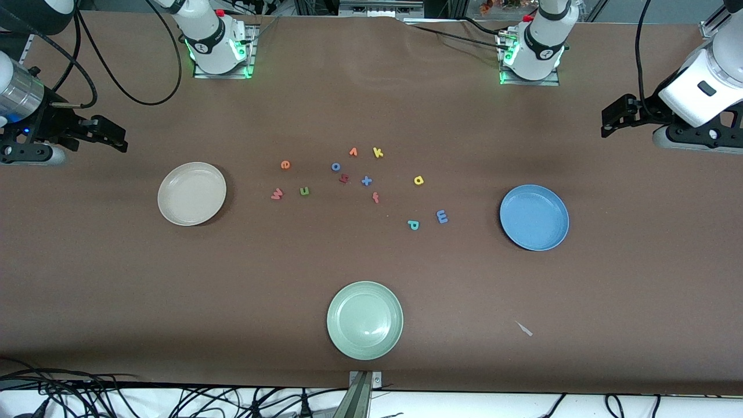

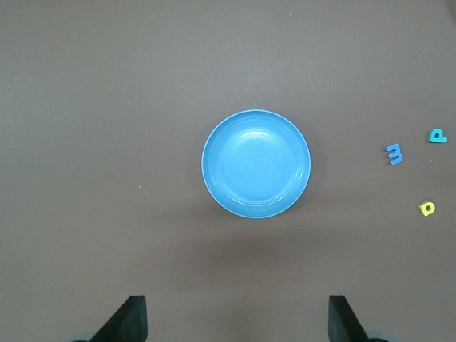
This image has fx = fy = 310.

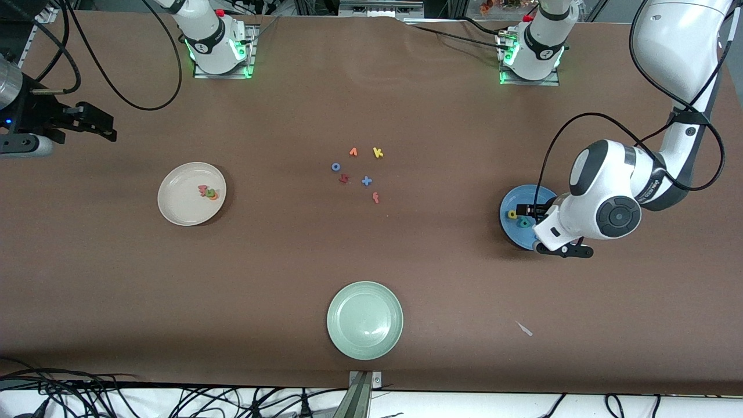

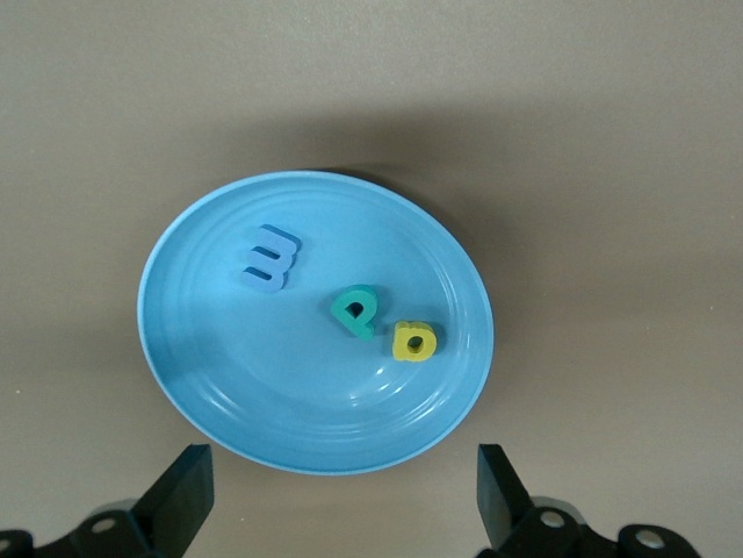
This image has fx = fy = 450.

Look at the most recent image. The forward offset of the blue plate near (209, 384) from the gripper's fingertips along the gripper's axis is 11.3 cm.
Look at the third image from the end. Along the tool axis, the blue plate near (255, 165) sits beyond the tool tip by 42.1 cm.
